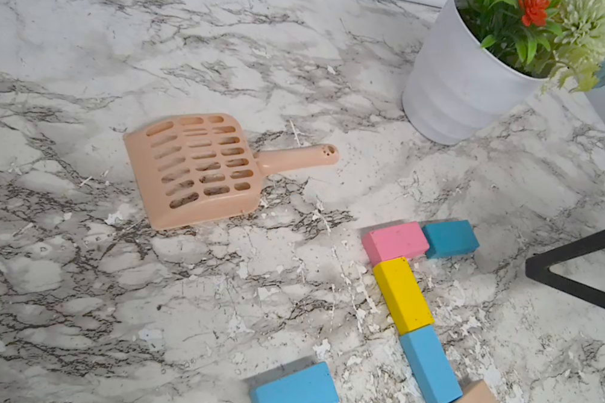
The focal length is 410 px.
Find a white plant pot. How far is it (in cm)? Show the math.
Pixel: (461, 89)
Endpoints: (428, 35), (492, 122)
Size in the image = sqrt((492 - 428)^2 + (122 - 35)^2) = 108 px
Actual size: about 11.0 cm
Distance from the camera = focal length * actual size / size in the image = 410 * 11.0 / 108 = 41.8 cm
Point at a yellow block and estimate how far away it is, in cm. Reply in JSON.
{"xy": [409, 310], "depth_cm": 34.1}
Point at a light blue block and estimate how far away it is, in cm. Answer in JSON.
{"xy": [296, 396], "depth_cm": 27.9}
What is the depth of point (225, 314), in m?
0.30
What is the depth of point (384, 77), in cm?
49.9
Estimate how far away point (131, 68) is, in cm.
36.5
